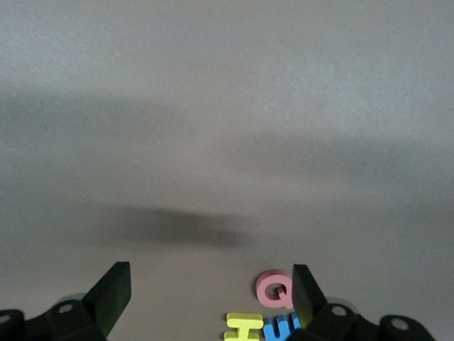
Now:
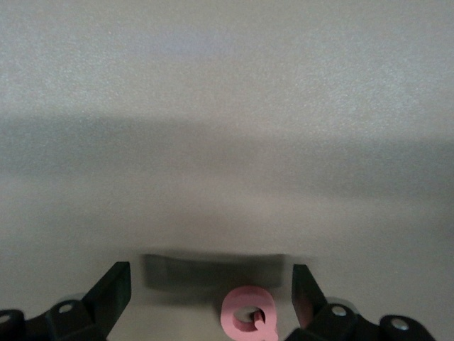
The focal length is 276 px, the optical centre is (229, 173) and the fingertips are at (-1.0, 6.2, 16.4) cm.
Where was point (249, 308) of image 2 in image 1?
[275, 284]
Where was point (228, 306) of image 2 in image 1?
[262, 283]
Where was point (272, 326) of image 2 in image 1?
[290, 296]
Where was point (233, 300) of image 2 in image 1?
[265, 280]
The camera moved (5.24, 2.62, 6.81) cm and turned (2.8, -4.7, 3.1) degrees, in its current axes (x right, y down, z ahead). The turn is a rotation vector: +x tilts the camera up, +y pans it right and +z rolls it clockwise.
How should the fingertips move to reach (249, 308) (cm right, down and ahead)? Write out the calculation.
In image 1: (275, 284)
Lens distortion: small
Corrected for the turn = (275, 284) rotated by (-2.8, 4.7, -3.1) degrees = (306, 299)
Parallax in x = 306 − 249 = 57 px
Pixels from centre = 306 − 229 = 77 px
Depth = (focal length × move right − pixels from centre × move ahead) / parallax = (276 × 5.24 − 77 × 6.81) / 57 = (1446.24 − 524.37) / 57 = 921.87 / 57 = 16.2 cm
Right of the camera = (x − centre x) × depth / focal length = (249 − 229) × 16.2 / 276 = 1.2 cm
Down from the camera = (y − centre y) × depth / focal length = (308 − 173) × 16.2 / 276 = 7.9 cm
From the fingertips = (right, down, depth) − fingertips = (1.2, 7.9, 16.2) − (-1.0, 6.2, 16.4) = (2.2, 1.7, -0.2) cm
Would the fingertips close on that exact spot? maybe
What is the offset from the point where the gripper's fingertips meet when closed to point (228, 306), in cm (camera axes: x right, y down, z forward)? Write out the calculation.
In image 1: (262, 283)
Lens distortion: small
Corrected for the turn = (262, 283) rotated by (-2.8, 4.7, -3.1) degrees = (293, 298)
Parallax in x = 293 − 228 = 65 px
Pixels from centre = 293 − 229 = 64 px
Depth = (focal length × move right − pixels from centre × move ahead) / parallax = (276 × 5.24 − 64 × 6.81) / 65 = (1446.24 − 435.84) / 65 = 1010.4 / 65 = 15.5 cm
Right of the camera = (x − centre x) × depth / focal length = (228 − 229) × 15.5 / 276 = -0.1 cm
Down from the camera = (y − centre y) × depth / focal length = (306 − 173) × 15.5 / 276 = 7.5 cm
From the fingertips = (right, down, depth) − fingertips = (-0.1, 7.5, 15.5) − (-1.0, 6.2, 16.4) = (0.9, 1.3, -0.9) cm
Would the fingertips close on that exact spot? maybe
